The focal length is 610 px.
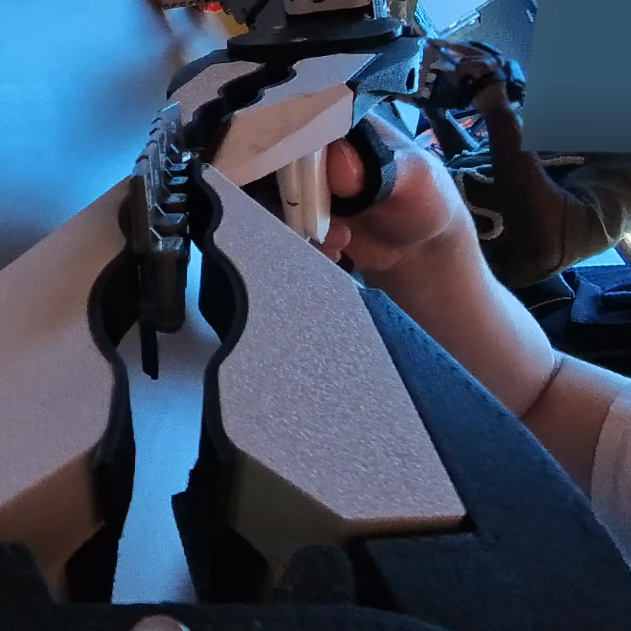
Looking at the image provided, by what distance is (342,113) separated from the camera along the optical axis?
0.188 meters

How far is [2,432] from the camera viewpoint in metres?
0.069

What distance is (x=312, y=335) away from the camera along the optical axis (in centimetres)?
9.0

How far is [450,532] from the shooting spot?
0.072 m

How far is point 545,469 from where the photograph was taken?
80 millimetres

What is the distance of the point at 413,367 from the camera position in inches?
3.50

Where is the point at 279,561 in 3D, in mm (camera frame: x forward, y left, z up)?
(79, 6, -29)

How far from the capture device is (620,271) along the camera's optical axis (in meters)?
1.628

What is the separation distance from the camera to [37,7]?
0.262 metres

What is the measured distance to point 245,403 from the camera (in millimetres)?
79
